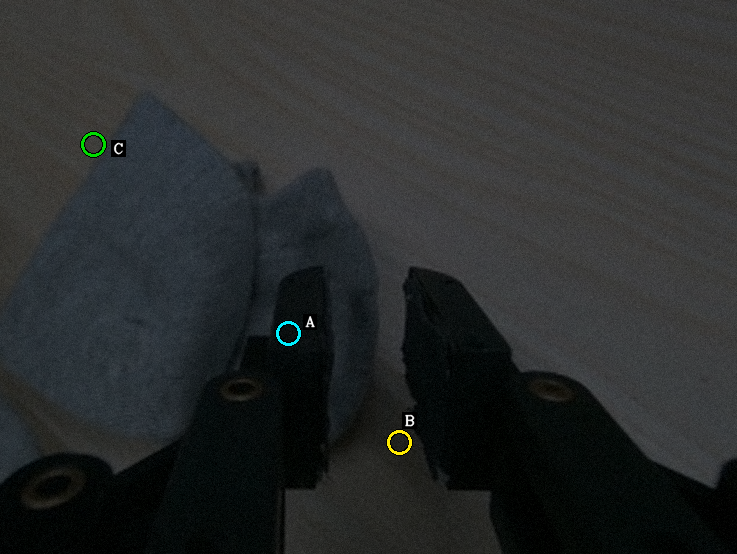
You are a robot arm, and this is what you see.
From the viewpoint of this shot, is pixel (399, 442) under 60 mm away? no
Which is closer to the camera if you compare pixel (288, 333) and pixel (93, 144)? The closer one is pixel (288, 333).
